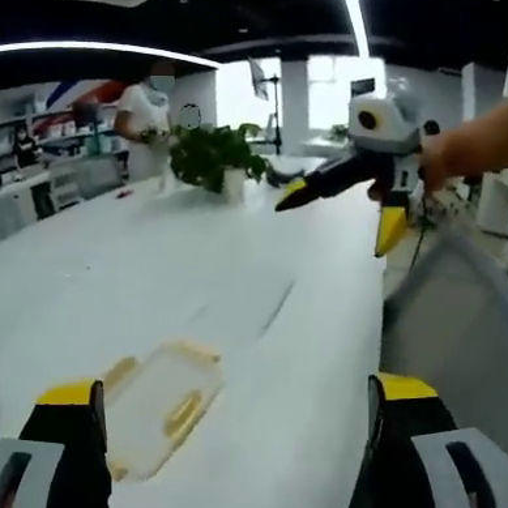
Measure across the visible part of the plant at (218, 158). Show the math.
Actual span ≈ 30.3 cm
Endpoints: (171, 161), (260, 157)
Apparent span = √((260 - 171)² + (161 - 157)²) = 89 px
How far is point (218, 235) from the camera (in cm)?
69.5
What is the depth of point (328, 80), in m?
4.467
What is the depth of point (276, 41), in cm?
402.9
